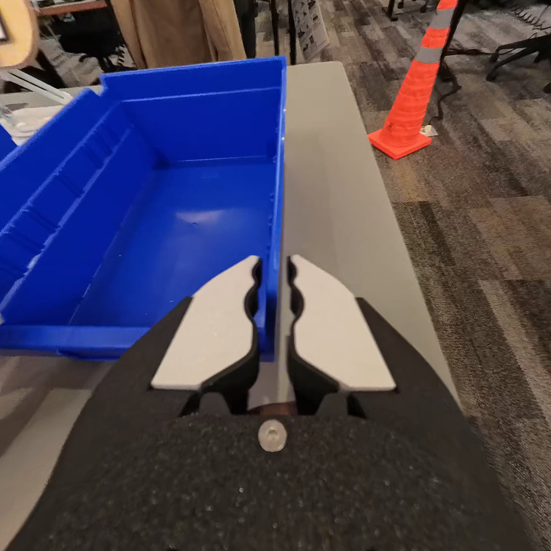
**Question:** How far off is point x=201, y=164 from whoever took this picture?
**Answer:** approximately 328 mm

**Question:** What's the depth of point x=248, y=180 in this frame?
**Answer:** approximately 299 mm

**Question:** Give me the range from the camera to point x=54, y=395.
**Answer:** approximately 181 mm

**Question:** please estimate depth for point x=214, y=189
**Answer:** approximately 296 mm

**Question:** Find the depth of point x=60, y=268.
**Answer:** approximately 205 mm

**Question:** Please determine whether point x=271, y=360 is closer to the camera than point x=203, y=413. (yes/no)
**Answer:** no

